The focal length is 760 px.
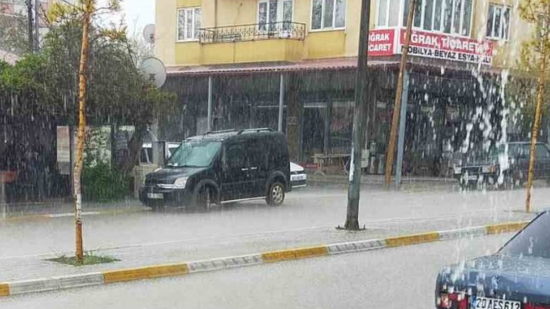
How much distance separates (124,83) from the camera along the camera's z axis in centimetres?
2085

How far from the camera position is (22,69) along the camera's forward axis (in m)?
19.4

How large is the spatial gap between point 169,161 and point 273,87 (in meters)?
15.4

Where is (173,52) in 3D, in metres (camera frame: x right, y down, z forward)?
(-5.24, -5.28, 39.39)

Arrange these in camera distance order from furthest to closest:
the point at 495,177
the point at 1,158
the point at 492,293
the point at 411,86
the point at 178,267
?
the point at 411,86 → the point at 495,177 → the point at 1,158 → the point at 178,267 → the point at 492,293

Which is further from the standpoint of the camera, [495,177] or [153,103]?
[495,177]

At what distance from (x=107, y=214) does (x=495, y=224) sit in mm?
8913

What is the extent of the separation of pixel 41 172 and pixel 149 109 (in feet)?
12.9

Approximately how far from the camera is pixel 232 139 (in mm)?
19926

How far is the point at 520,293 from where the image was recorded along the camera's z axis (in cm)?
593

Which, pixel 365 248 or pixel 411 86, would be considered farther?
pixel 411 86

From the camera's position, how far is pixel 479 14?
116 ft

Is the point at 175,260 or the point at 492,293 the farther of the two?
the point at 175,260

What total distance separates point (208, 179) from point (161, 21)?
22.8 meters

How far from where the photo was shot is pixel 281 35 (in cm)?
3521

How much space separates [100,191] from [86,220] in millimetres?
4332

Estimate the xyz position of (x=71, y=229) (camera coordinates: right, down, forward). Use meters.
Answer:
(-4.26, 1.56, 15.56)

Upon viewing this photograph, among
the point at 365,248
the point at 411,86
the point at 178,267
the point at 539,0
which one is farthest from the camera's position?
the point at 411,86

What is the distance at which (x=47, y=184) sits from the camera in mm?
22365

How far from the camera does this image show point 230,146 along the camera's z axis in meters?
19.8

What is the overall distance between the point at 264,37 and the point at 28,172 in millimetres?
16138

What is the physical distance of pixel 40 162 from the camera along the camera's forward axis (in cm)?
2244

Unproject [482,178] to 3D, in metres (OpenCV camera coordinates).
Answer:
(7.14, 0.89, 27.72)
